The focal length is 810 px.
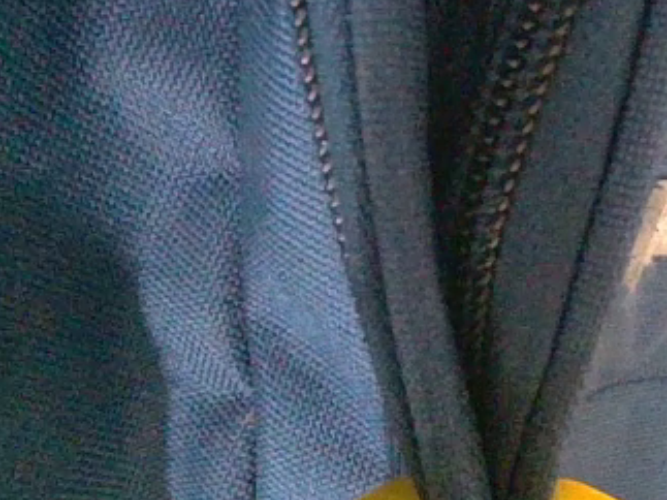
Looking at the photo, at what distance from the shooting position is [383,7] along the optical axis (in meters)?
0.07

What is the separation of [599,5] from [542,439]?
0.141 ft

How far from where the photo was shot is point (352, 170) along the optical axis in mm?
75

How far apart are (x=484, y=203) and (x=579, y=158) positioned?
0.01m

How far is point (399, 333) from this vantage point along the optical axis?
3.06 inches

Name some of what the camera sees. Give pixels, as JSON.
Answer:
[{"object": "student bag", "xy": [71, 147]}]

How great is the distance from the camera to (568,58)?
7.2cm

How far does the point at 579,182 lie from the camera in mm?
75

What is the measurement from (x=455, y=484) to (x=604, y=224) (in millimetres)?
30

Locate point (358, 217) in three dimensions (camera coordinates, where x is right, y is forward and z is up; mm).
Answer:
(2, 76, 3)

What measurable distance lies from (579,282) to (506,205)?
0.01 m

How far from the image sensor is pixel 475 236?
3.12 inches

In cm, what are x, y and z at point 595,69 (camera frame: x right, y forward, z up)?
(2.4, 7.1, 1.7)

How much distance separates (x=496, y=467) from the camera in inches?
3.31

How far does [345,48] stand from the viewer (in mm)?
72
